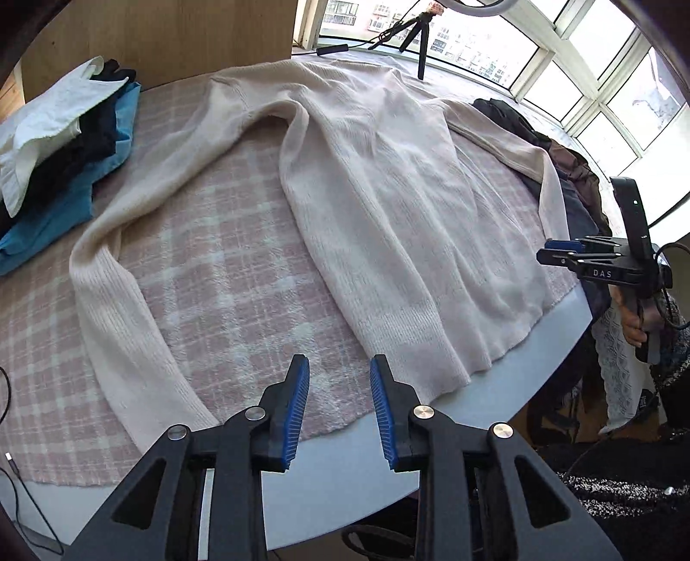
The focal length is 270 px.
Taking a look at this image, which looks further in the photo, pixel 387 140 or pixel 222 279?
pixel 387 140

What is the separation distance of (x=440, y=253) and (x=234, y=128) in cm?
25.5

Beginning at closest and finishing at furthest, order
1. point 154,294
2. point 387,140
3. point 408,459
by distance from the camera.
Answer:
point 408,459 < point 154,294 < point 387,140

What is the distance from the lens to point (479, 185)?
28.4cm

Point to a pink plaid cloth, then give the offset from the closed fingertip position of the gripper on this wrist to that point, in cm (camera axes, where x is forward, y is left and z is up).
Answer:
(215, 268), offset (5.1, 9.2, 5.1)

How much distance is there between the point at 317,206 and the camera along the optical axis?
214 millimetres

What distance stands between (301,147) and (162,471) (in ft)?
0.91

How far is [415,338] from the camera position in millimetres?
188

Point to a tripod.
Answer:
(423, 52)

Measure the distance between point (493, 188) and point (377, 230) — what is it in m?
0.20

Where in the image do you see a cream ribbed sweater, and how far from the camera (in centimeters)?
[388,194], 24.0 centimeters

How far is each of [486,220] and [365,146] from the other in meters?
0.16

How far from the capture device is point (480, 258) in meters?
0.23

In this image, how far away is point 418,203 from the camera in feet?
0.80

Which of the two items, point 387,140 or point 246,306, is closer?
point 246,306

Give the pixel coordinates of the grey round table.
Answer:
(345, 470)

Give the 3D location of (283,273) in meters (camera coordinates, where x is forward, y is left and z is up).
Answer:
(0.189, 0.041, 0.012)

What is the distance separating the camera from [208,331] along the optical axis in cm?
16.5

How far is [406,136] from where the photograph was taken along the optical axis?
29.3cm

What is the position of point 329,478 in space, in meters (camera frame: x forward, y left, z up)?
(0.144, 0.007, -0.125)

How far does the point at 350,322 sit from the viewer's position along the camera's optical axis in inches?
7.21
